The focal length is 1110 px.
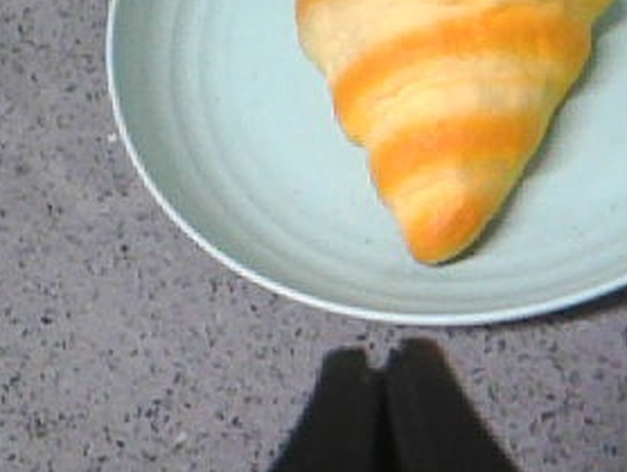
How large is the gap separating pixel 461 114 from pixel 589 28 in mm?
47

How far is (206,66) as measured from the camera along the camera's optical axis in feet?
1.07

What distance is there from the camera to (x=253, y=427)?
0.28 meters

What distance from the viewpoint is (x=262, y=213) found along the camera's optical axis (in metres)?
0.30

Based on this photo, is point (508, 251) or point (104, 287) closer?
point (508, 251)

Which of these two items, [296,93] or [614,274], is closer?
[614,274]

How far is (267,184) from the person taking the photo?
306 millimetres

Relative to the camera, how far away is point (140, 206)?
31.8 cm

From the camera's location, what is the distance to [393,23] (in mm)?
269

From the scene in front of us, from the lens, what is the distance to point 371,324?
0.931 feet

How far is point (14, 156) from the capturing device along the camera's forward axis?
337 mm

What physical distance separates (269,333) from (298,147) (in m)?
0.05

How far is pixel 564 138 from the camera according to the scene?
288 millimetres

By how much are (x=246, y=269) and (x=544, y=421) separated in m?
0.08

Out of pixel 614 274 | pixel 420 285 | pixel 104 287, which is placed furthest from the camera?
pixel 104 287

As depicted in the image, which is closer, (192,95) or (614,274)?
(614,274)

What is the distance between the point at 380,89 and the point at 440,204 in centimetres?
3.3

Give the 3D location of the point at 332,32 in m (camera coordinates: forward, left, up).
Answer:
(0.281, -0.005, 0.052)

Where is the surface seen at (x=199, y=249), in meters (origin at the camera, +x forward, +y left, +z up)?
(0.307, 0.031, -0.003)

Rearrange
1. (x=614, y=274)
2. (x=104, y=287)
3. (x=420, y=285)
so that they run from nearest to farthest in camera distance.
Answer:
(x=614, y=274), (x=420, y=285), (x=104, y=287)

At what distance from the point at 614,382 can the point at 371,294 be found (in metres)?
0.06

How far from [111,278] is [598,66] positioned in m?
0.14

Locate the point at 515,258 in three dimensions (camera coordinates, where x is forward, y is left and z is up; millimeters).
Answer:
(275, -50, -6)
